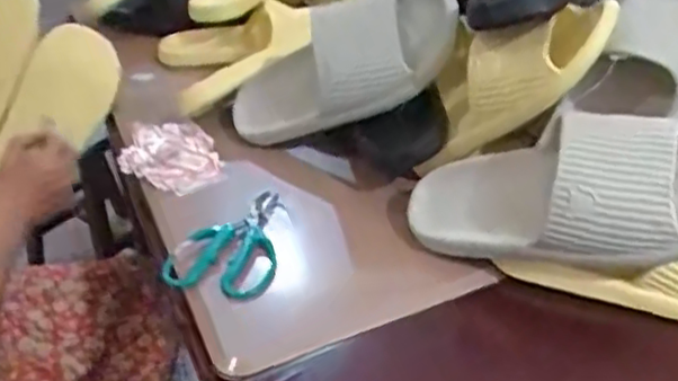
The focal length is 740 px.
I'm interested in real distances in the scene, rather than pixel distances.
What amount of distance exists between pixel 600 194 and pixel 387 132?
0.27m

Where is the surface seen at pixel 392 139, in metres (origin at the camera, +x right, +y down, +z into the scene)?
(0.055, -0.053, 0.756)

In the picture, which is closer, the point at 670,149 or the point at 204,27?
the point at 670,149

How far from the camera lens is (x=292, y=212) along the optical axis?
0.76 metres

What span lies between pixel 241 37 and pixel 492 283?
592 millimetres

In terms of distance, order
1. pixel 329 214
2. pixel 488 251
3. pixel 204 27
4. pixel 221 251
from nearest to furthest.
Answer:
1. pixel 488 251
2. pixel 221 251
3. pixel 329 214
4. pixel 204 27

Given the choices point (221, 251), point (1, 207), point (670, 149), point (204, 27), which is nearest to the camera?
point (670, 149)

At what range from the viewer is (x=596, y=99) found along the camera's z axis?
605 millimetres

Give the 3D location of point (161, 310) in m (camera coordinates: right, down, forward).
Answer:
(-0.256, 0.173, 1.079)

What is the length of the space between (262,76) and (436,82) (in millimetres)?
198

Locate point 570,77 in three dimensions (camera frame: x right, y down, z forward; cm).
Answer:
(19.4, -9.5, 60.8)

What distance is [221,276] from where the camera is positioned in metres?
0.66

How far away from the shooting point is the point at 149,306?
3.555 feet

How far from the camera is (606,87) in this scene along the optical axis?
60.0 centimetres

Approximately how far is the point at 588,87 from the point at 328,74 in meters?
0.25

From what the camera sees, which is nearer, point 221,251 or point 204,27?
point 221,251

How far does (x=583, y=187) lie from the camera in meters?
0.54

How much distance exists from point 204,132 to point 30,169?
186 millimetres

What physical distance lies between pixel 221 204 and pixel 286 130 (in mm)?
106

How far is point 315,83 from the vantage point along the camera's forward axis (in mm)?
743

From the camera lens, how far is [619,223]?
1.752 feet

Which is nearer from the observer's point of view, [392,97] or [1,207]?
[392,97]

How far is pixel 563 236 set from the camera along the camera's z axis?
1.803 feet
